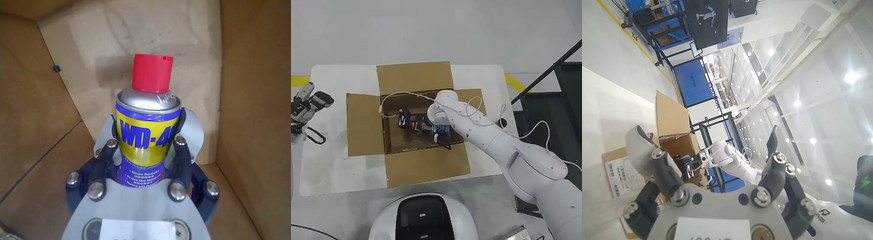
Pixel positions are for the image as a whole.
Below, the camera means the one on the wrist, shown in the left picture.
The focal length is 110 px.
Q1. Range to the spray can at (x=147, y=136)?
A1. 8.9 cm

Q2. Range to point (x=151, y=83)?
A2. 8.6 cm

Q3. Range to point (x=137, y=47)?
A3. 12.9 cm

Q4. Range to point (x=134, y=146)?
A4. 9.6 cm

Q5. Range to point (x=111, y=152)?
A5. 8.3 cm

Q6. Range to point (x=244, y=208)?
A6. 12.9 cm

